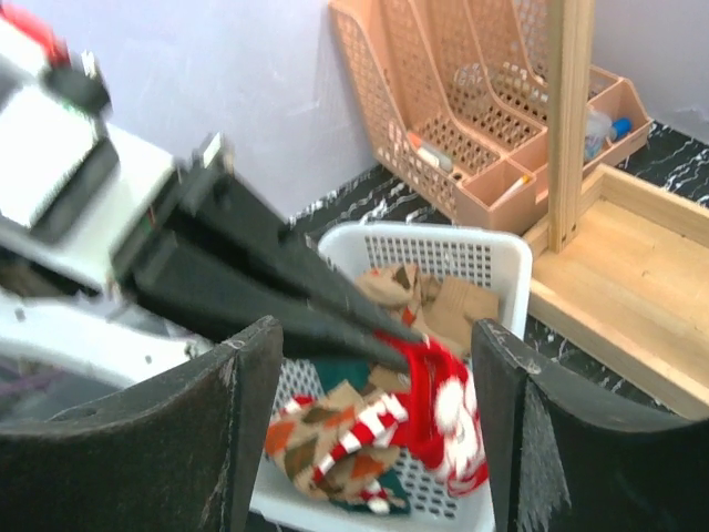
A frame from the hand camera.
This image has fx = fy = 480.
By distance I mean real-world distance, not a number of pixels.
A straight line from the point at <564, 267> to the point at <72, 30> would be 25.5 inches long.
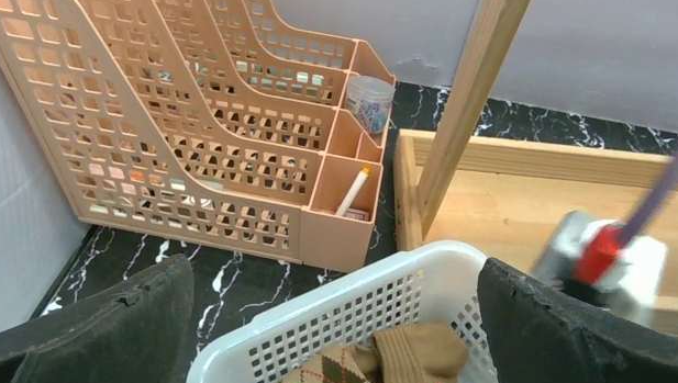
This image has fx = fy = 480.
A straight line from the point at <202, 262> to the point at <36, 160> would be 7.3 inches long.
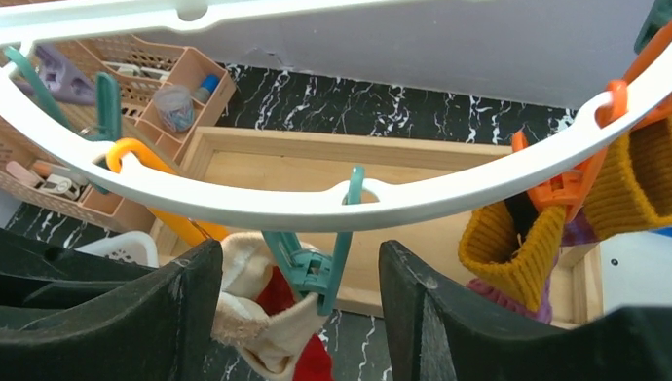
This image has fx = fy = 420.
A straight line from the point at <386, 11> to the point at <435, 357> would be 23.9 inches long.
